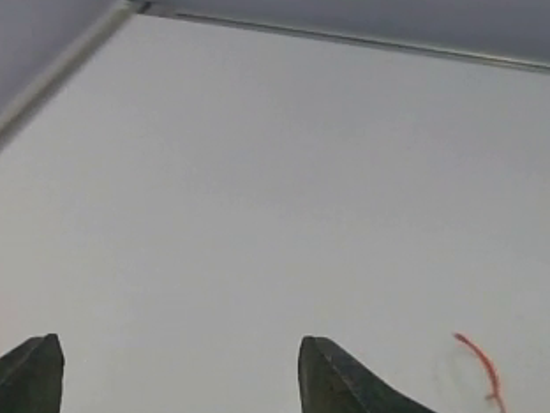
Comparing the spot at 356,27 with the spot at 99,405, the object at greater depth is the spot at 356,27.
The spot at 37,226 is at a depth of 21.5 in.
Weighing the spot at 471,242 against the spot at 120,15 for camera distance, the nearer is the spot at 471,242.
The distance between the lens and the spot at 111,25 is 30.6 in.
